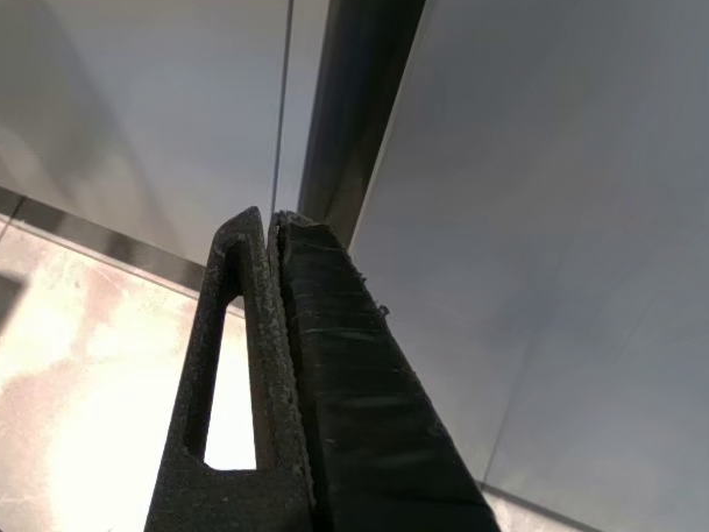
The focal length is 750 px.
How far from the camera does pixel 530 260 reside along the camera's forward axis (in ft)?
1.153

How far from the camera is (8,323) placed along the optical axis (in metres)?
0.795

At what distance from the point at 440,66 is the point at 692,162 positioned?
8.6 cm

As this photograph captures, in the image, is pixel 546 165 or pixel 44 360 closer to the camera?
pixel 546 165

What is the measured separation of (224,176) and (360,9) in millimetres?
205

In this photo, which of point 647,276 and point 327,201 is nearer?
point 647,276

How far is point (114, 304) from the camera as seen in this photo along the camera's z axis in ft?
2.698

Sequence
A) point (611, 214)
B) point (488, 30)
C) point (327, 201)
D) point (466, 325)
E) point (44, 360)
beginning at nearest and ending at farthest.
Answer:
point (488, 30), point (611, 214), point (466, 325), point (327, 201), point (44, 360)

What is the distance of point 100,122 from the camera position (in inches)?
21.18

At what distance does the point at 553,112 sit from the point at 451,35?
0.044 meters

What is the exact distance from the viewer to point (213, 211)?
1.982 feet

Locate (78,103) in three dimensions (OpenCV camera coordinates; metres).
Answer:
(-0.201, -0.119, 0.520)

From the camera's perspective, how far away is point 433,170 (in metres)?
0.311

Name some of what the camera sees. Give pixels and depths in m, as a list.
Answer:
- floor (47, 390): 0.776 m

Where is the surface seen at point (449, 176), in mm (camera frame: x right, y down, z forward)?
(36, -36, 313)

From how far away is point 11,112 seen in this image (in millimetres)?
570

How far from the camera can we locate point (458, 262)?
374 mm

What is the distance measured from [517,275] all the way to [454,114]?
0.367 feet
